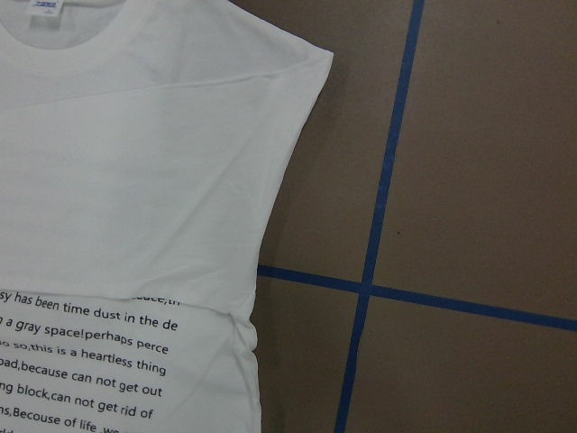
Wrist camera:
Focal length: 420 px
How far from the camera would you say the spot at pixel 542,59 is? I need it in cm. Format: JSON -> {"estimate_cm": 38.4}
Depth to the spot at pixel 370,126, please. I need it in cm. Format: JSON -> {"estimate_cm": 38.9}
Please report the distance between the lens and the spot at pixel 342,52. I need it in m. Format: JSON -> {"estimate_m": 0.390}
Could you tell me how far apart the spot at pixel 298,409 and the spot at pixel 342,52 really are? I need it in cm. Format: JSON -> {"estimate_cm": 33.5}
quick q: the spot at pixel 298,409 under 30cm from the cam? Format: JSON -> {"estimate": false}
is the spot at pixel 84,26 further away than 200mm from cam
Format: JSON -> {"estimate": true}
